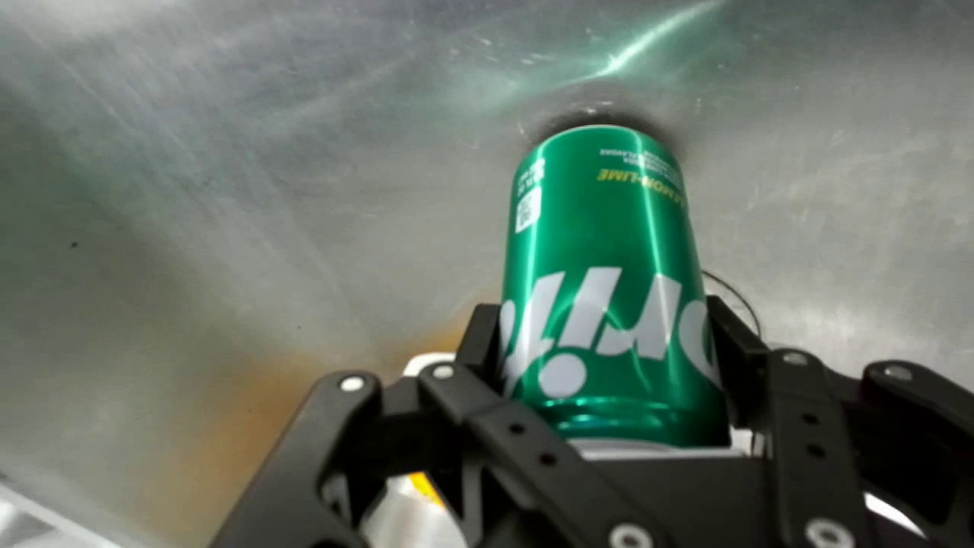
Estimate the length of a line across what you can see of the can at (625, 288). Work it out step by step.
Real span ≈ 4.9 cm
Endpoints: (501, 303), (702, 280)
Span in the image = √((702 − 501)² + (303 − 280)²) = 202 px
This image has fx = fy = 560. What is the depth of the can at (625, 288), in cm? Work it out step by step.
Depth = focal length × real span / span in the image = 560 × 4.9 / 202 = 13.6 cm
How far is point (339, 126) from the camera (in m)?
0.191
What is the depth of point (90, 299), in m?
0.193
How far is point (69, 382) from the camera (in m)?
0.187
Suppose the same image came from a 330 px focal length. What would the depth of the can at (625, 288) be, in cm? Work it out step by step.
Depth = focal length × real span / span in the image = 330 × 4.9 / 202 = 8.0 cm
